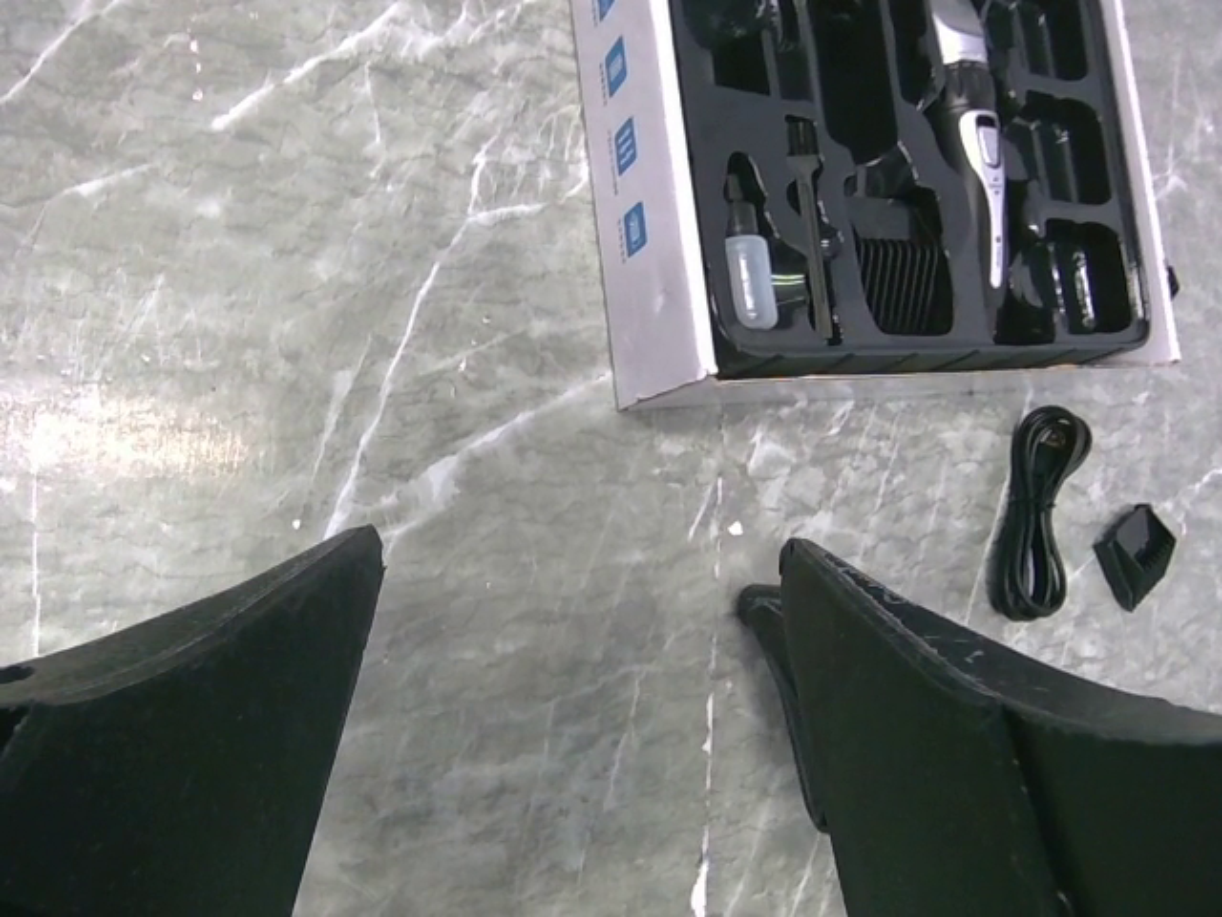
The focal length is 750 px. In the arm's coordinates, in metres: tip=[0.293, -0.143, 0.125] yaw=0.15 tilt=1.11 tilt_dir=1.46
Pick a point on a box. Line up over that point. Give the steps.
Box: at (655, 276)
Spot straight below the gripper: (434, 565)
Gap right in the image ≈ 0.057 m
Gap up in the image ≈ 0.096 m
Image right, in the arm's axes = (cos(yaw), sin(yaw)) = (cos(0.15), sin(0.15)) = (0.989, 0.149)
Image up, in the arm's axes = (-sin(yaw), cos(yaw)) = (-0.149, 0.989)
Move = gap right × image right + gap up × image up = 0.057 × (0.989, 0.149) + 0.096 × (-0.149, 0.989) = (0.042, 0.103) m
Goal = tip + move = (0.293, -0.143) + (0.042, 0.103) = (0.335, -0.040) m
Length of the move = √(0.042² + 0.103²) = 0.111 m
Lined up to begin with (within 0.02 m)? 0.111 ≥ 0.02, so no
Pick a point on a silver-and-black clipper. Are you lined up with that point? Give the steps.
Silver-and-black clipper: at (965, 119)
Spot straight below the gripper: (434, 565)
Gap right in the image ≈ 0.202 m
Gap up in the image ≈ 0.193 m
Image right, in the arm's axes = (cos(yaw), sin(yaw)) = (cos(0.15), sin(0.15)) = (0.989, 0.149)
Image up, in the arm's axes = (-sin(yaw), cos(yaw)) = (-0.149, 0.989)
Move = gap right × image right + gap up × image up = 0.202 × (0.989, 0.149) + 0.193 × (-0.149, 0.989) = (0.171, 0.221) m
Goal = tip + move = (0.293, -0.143) + (0.171, 0.221) = (0.464, 0.078) m
Length of the move = √(0.171² + 0.221²) = 0.279 m
Lined up (within 0.02 m)? 0.279 ≥ 0.02, so no
